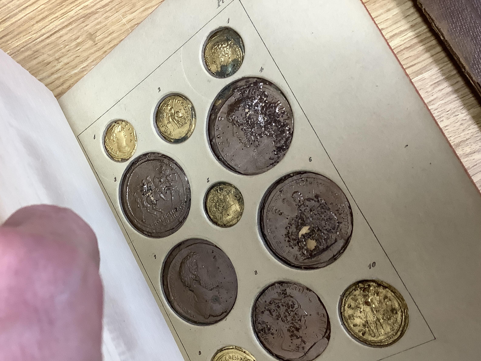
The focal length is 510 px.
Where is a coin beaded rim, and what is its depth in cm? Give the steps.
Location: (265, 240)
Endpoints: (276, 180), (326, 266)
Size in the image = √((326 - 276)² + (266 - 180)²) = 99 px
Physical size ≈ 3.8 cm
Distance from the camera = focal length · physical size / size in the image = 510 · 3.8 / 99 = 19.6 cm
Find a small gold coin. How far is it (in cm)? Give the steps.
Location: (374, 313)
Endpoints: (344, 290), (402, 334)
Size in the image = √((402 - 344)² + (334 - 290)²) = 73 px
Physical size ≈ 2.6 cm
Distance from the camera = focal length · physical size / size in the image = 510 · 2.6 / 73 = 18.2 cm
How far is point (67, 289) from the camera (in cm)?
9.9
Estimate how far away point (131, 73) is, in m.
0.220
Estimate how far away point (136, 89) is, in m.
0.220
